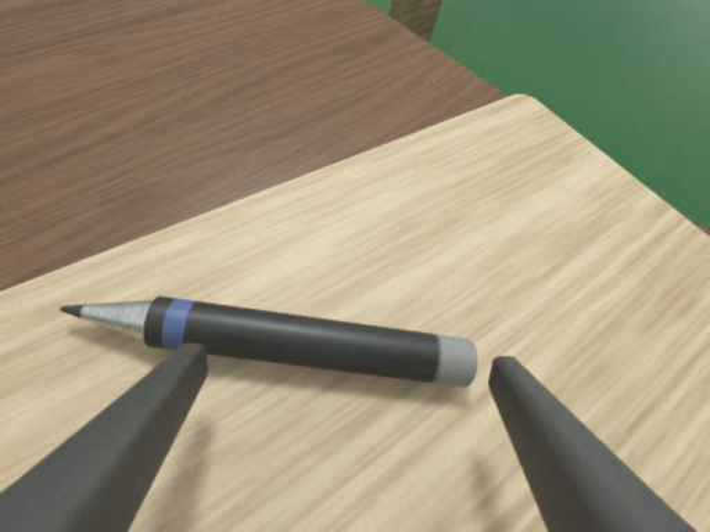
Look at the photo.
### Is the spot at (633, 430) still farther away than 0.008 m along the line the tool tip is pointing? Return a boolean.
True

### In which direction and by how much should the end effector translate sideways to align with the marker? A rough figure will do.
0.02 m to the left

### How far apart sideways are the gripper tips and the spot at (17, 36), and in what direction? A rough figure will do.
0.18 m to the left

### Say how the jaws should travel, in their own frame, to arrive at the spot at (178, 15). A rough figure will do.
0.11 m to the left / 0.12 m up / 0.19 m forward

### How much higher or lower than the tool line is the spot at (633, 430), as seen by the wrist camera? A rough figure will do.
0.04 m down

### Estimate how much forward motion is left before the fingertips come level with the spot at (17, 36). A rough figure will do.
0.15 m

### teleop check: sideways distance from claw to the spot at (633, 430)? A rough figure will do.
0.10 m to the right

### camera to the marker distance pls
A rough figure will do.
0.13 m

